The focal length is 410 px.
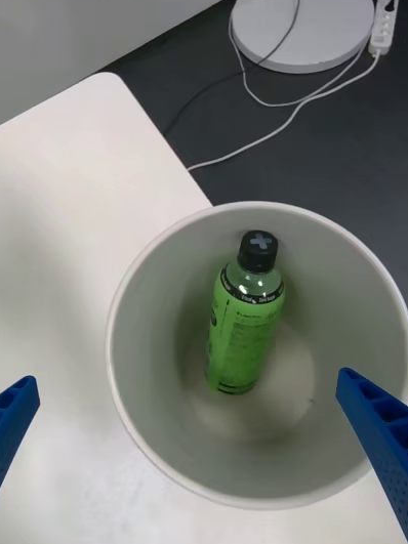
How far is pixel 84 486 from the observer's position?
0.47 meters

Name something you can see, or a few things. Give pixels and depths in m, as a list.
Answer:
- gray bin [153, 346]: 0.376 m
- plastic bottle [243, 331]: 0.352 m
- power strip [386, 18]: 1.607 m

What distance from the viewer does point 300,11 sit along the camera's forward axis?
166.0 centimetres

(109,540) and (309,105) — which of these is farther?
(309,105)

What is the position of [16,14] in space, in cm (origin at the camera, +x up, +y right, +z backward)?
(88.7, -64.4, -133.9)

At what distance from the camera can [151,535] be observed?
0.44 metres

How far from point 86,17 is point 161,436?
5.464ft

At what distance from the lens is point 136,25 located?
163.0 cm

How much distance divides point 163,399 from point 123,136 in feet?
1.44

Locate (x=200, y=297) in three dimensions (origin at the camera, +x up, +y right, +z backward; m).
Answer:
(-0.027, -0.004, -0.434)

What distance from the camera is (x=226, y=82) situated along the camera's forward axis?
160.3cm

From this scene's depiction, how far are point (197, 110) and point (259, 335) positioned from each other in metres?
1.39

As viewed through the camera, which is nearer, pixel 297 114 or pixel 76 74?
pixel 297 114

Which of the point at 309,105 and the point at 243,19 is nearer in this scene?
the point at 309,105

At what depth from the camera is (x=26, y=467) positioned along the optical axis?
477 millimetres

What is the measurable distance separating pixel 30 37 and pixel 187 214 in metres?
1.29

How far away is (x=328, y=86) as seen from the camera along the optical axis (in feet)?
5.09

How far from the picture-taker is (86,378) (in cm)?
51.0
